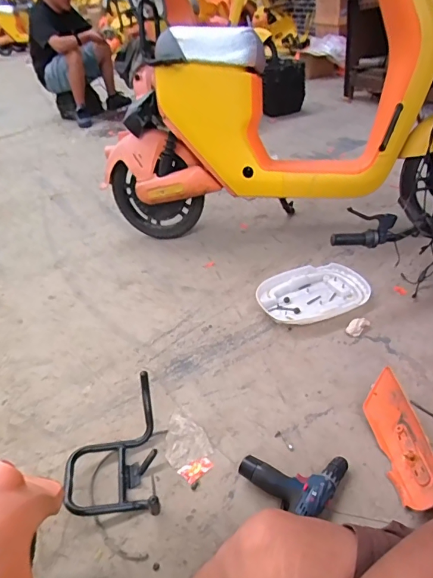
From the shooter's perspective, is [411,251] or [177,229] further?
[177,229]

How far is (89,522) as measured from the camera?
0.830 m

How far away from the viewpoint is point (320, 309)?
1255 millimetres

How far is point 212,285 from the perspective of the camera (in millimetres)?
1511

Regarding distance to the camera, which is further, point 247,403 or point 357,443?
point 247,403

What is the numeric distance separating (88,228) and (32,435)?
1.223m

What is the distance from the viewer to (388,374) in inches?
36.86

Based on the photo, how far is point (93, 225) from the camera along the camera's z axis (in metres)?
2.098

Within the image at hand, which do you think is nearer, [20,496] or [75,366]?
[20,496]

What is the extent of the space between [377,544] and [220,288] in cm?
117.4

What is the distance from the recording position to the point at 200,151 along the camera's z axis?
1.616 m

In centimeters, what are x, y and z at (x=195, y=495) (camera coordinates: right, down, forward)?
(-4.6, 44.8, 83.8)

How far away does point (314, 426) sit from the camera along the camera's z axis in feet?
3.060

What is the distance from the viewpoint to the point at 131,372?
119.0cm

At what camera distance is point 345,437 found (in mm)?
897

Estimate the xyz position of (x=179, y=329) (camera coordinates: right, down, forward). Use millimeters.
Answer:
(-113, 139, 1332)

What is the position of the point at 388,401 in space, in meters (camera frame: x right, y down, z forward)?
(0.410, 0.270, 0.907)

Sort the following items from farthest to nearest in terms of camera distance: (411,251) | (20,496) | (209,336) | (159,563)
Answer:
(411,251) > (209,336) > (159,563) > (20,496)

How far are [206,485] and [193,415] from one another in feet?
0.660

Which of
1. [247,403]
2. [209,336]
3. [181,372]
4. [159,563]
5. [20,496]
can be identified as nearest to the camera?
[20,496]

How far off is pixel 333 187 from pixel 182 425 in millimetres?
1072

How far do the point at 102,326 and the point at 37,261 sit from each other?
641 millimetres

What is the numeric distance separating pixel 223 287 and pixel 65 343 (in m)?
0.552
